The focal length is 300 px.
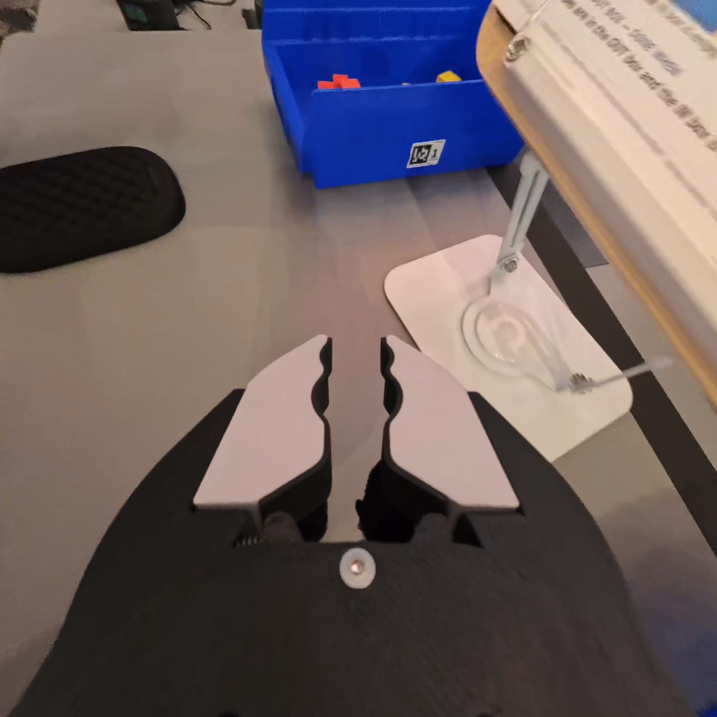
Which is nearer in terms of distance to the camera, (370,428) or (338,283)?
(370,428)

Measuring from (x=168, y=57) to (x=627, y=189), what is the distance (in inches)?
23.44

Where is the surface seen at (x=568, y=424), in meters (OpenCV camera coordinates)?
(0.186, 0.059, 0.266)

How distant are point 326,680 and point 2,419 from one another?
32.6cm

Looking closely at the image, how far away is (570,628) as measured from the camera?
0.142ft

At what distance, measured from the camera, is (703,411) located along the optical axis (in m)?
0.287

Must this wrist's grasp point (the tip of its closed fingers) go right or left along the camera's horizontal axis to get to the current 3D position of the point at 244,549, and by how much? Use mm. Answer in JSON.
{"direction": "left", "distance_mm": 19}

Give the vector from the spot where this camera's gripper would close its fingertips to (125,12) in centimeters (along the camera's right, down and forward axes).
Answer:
(-37.7, -55.2, 34.3)

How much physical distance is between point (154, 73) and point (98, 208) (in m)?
0.266

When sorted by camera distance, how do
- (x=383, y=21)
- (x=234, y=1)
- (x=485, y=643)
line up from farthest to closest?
(x=234, y=1) > (x=383, y=21) > (x=485, y=643)

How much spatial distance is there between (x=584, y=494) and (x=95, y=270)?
476mm

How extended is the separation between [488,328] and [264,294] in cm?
21.7

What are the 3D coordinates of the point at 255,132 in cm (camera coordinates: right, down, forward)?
(-12.9, -28.4, 37.8)

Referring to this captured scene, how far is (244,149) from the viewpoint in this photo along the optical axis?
365 millimetres

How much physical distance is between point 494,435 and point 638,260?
0.378 ft

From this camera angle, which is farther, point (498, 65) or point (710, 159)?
point (498, 65)

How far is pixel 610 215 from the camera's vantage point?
132 millimetres

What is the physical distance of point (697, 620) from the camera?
22.0 centimetres

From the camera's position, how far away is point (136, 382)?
9.76 inches

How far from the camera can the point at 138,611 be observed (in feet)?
0.146

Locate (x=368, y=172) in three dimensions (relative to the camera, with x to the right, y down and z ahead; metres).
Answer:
(0.012, -0.212, 0.344)

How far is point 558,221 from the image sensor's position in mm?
370

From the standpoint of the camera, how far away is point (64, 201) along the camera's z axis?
287 mm

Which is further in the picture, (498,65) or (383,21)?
(383,21)

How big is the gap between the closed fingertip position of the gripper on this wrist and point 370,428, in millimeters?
127

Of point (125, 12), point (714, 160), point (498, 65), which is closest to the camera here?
point (714, 160)

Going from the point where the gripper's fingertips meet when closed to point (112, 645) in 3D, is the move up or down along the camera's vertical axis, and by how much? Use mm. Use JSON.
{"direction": "down", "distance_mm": 48}
